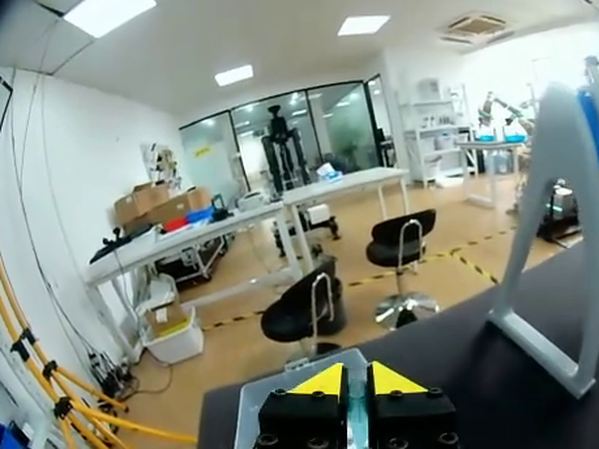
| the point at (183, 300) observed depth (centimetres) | 258 |
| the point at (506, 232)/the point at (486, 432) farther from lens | point at (506, 232) |
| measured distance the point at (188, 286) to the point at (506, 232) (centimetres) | 330 |
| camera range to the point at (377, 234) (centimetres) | 115 |
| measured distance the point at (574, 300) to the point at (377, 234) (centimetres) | 93 |
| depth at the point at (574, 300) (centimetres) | 23 |
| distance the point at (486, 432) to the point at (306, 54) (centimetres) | 480 |
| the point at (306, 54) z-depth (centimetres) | 392 |
